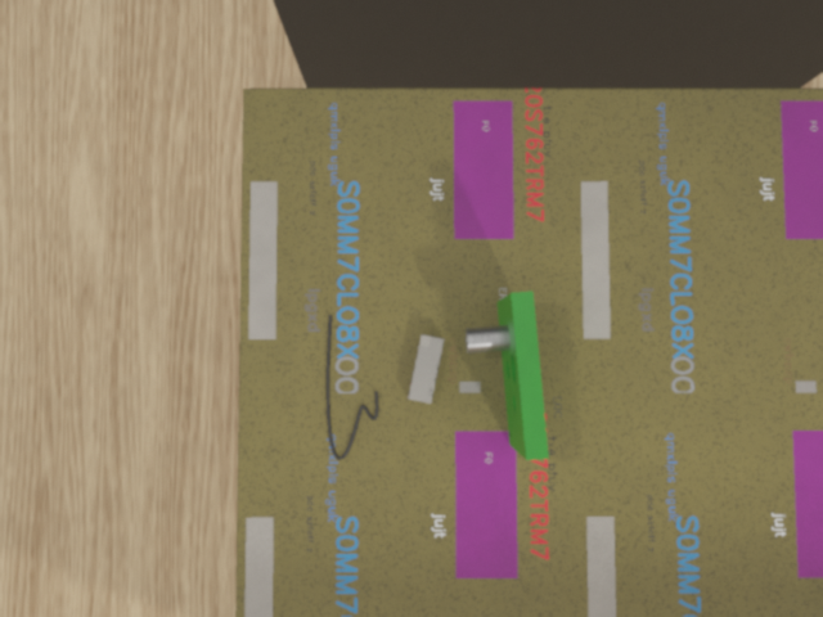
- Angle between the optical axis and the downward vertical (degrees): 4
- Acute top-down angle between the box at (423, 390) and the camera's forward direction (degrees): 10
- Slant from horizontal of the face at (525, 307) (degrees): 0
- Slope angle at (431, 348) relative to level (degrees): 0
